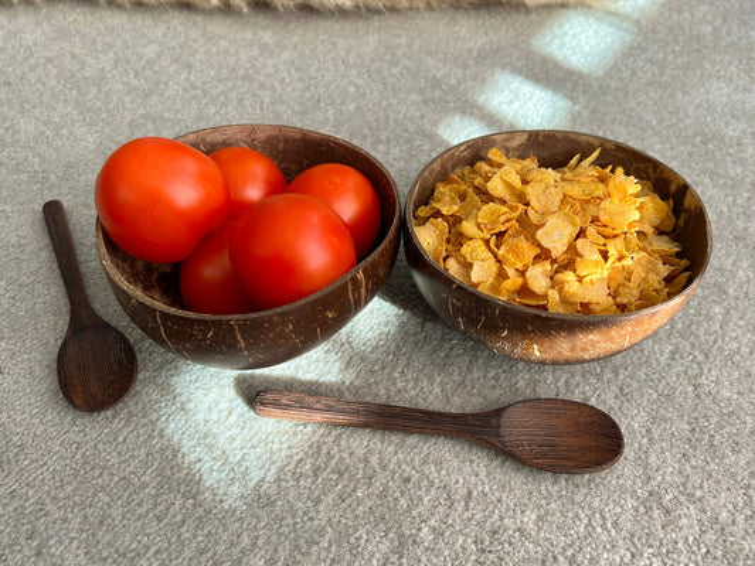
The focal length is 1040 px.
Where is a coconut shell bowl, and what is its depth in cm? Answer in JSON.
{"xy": [543, 323], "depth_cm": 41.7}
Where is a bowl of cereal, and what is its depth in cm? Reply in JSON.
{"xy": [554, 244], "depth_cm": 45.1}
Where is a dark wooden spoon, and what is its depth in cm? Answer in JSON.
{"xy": [493, 430], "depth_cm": 44.0}
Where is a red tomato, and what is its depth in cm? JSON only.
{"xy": [160, 198], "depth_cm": 44.0}
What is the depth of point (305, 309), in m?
0.42
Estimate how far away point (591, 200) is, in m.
0.48
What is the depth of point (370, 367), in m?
0.47
